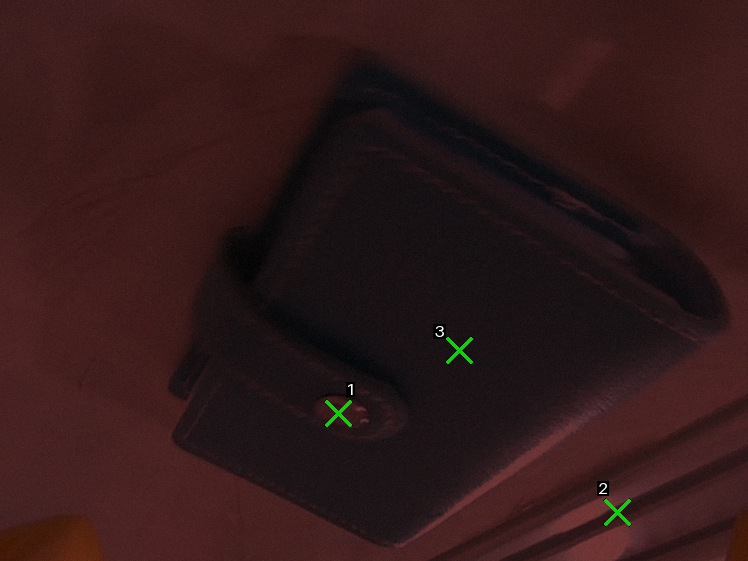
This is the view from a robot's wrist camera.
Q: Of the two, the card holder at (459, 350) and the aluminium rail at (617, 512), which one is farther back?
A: aluminium rail
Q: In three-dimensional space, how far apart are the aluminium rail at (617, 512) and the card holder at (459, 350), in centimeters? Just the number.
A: 10.7
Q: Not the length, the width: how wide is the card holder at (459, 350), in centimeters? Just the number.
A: 7.4
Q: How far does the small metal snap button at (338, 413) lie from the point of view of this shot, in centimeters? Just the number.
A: 12.1
